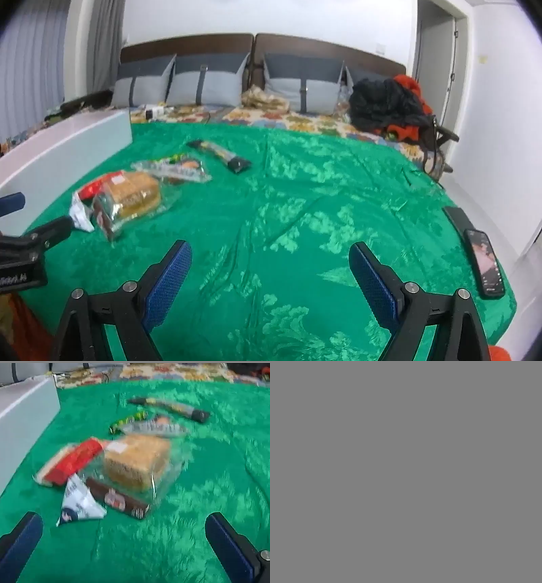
Checking the green bedspread seen at (214, 462) against point (261, 494), the farther from the camera turns out to be the green bedspread seen at (214, 462).
Checking the long dark packet seen at (170, 407) against the red packet seen at (74, 460), the farther from the camera turns out to be the long dark packet.
Checking point (250, 473) against the dark brown bar seen at (120, 501), the farther from the camera turns out to be point (250, 473).
